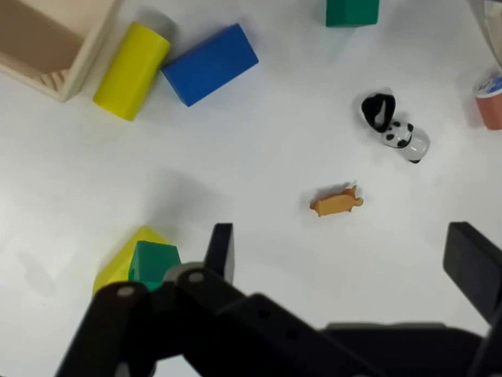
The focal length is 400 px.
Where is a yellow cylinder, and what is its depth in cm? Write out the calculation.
Location: (132, 71)
Edges: (112, 113), (153, 31)
Size in pixels = sqrt((153 - 112)^2 + (113 - 31)^2) = 92 px
Real size ≈ 6.0 cm
Distance = focal length * real size / size in pixels = 400 * 6.0 / 92 = 26.1 cm
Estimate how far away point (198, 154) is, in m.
0.313
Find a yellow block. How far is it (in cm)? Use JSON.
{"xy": [121, 263], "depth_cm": 29.4}
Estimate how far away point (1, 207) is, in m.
0.279
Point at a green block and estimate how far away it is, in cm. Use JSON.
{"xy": [154, 261], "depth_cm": 26.3}
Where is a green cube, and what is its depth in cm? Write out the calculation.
Location: (352, 6)
Edges: (325, 7), (379, 7)
Size in pixels = 379 - 325 = 54 px
Real size ≈ 4.0 cm
Distance = focal length * real size / size in pixels = 400 * 4.0 / 54 = 29.6 cm
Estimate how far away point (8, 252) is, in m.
0.287
